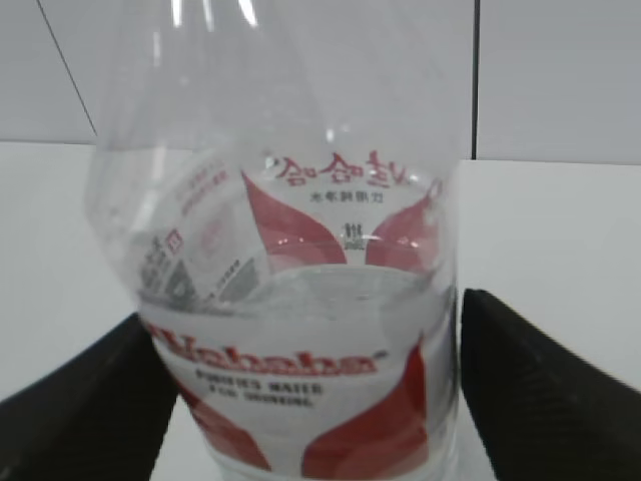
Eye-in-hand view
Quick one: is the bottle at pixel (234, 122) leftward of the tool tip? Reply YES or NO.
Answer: YES
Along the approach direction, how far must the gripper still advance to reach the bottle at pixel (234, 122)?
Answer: 35.5 centimeters
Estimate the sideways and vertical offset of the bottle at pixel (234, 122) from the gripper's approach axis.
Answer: left: 7.0 centimeters / down: 3.2 centimeters
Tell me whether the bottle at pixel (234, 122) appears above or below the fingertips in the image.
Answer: above
